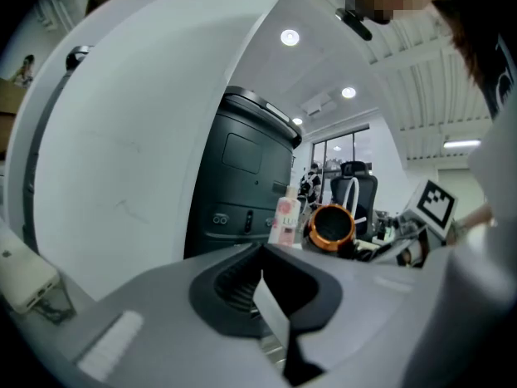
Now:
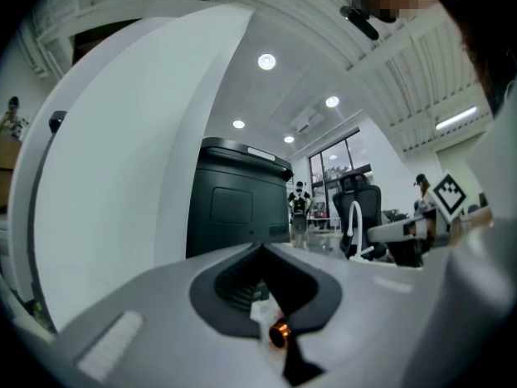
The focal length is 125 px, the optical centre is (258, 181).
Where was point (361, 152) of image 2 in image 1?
[365, 152]
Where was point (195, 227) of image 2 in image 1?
[205, 165]
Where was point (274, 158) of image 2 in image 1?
[288, 120]
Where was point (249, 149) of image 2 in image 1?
[267, 105]
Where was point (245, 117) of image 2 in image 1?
[257, 89]
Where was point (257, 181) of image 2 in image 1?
[269, 138]
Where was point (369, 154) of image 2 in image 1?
[373, 155]
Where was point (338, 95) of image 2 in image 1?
[355, 88]
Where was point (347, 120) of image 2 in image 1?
[359, 115]
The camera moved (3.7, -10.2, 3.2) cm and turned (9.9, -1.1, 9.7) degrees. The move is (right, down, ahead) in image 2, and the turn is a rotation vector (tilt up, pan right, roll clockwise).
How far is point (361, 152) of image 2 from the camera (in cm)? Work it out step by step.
In image 1: (365, 152)
Lens distortion: too large to triangulate
Depth ≈ 445.5 cm
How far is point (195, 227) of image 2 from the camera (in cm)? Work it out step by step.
In image 1: (205, 165)
Lens distortion: too large to triangulate
Depth ≈ 36.9 cm
